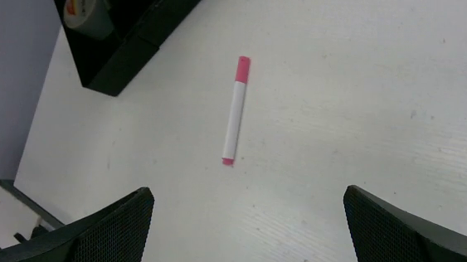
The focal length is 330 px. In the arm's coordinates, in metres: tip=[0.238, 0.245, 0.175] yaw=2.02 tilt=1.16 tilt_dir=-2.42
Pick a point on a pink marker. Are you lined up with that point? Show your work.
Pink marker: at (243, 65)
Where the gripper would land, going straight down: (350, 202)
Gap right in the image ~ -0.106 m
Gap up in the image ~ 0.152 m
Image right, in the arm's axes = (cos(yaw), sin(yaw)) = (cos(2.02), sin(2.02)) = (-0.434, 0.901)
Image up, in the arm's axes = (-sin(yaw), cos(yaw)) = (-0.901, -0.434)
Move = gap right * image right + gap up * image up = -0.106 * (-0.434, 0.901) + 0.152 * (-0.901, -0.434) = (-0.091, -0.161) m
Goal = tip + move = (0.238, 0.245) + (-0.091, -0.161) = (0.147, 0.084) m
Length of the move = sqrt((-0.091)**2 + (-0.161)**2) = 0.185 m
Lined up (within 0.02 m)? 0.185 >= 0.02, so no
